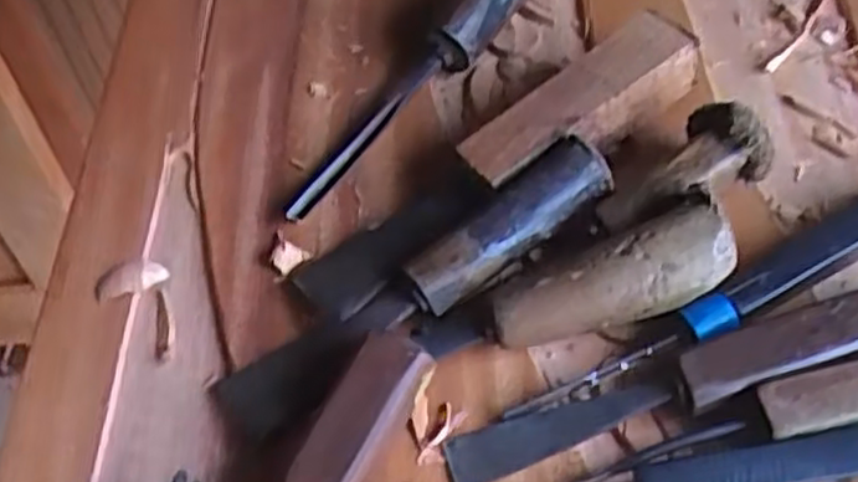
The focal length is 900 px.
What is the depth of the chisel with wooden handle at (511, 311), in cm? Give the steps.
Edge pixels: (220, 407), (733, 234)
Real size ~ 23.0 cm
Size in pixels = sqrt((733 - 220)**2 + (407 - 234)**2) = 541 px
Distance from the camera = focal length * real size / size in pixels = 900 * 23.0 / 541 = 38.3 cm
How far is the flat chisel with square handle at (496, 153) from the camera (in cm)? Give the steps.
Edge pixels: (314, 309), (690, 34)
Real size ~ 22.1 cm
Size in pixels = sqrt((690 - 314)**2 + (309 - 34)**2) = 466 px
Distance from the camera = focal length * real size / size in pixels = 900 * 22.1 / 466 = 42.7 cm
